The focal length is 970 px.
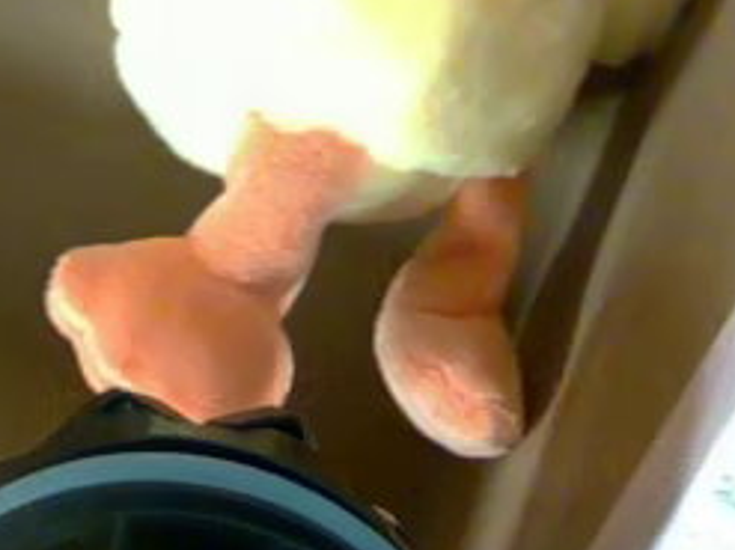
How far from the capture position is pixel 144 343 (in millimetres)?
117

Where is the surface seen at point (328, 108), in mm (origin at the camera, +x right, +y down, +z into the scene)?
(-5, -21, 124)

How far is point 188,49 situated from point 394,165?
3.0 centimetres

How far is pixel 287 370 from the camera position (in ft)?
0.41

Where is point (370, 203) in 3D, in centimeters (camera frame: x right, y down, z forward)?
(0.0, -0.9, 13.1)

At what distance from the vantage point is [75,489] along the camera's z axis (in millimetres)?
73

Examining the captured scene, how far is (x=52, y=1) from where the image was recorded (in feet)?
0.59

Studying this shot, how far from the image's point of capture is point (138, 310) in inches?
4.65

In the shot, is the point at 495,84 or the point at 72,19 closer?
the point at 495,84

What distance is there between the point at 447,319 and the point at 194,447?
7.7cm

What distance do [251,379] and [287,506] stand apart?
46 mm

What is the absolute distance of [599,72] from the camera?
17.3 cm

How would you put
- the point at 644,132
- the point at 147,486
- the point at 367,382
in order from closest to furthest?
the point at 147,486 < the point at 644,132 < the point at 367,382

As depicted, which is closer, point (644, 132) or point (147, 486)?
point (147, 486)

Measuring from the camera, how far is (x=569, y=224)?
17.6 cm

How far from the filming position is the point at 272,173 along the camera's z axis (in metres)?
0.12

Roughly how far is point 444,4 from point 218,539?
0.07m

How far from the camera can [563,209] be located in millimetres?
178

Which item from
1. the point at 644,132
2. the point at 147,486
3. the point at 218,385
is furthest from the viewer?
the point at 644,132

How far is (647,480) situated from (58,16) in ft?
0.45

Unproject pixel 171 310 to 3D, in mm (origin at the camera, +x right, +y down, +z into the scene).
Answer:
(-25, 4, 119)
